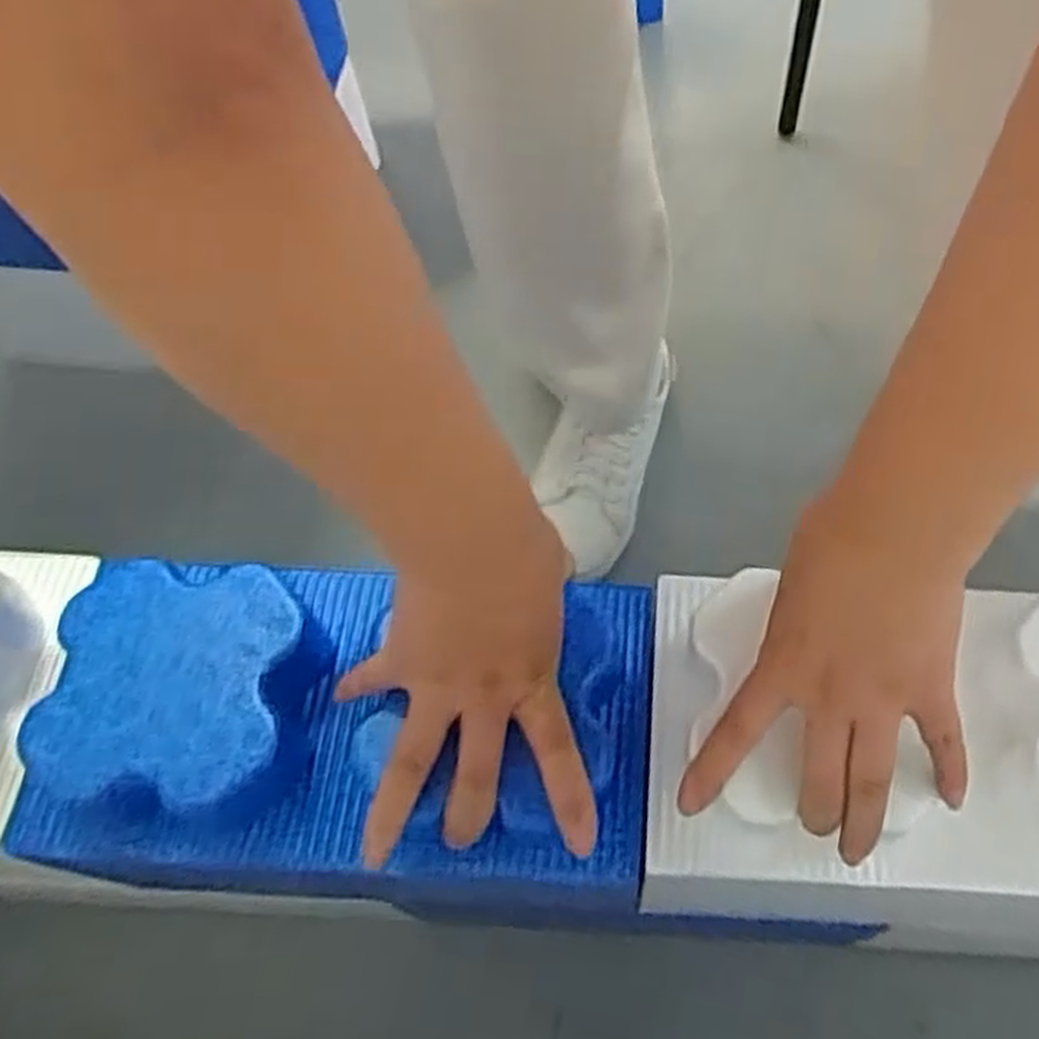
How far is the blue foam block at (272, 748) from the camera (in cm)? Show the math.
Endpoints: (22, 720), (648, 756)
Physical size ≈ 30.6 cm
Size in pixels = √((648 − 22)² + (756 − 720)²) = 627 px
Focal length ≈ 990 px
Depth = focal length × physical size ÷ size in pixels = 990 × 30.6 ÷ 627 = 48.3 cm
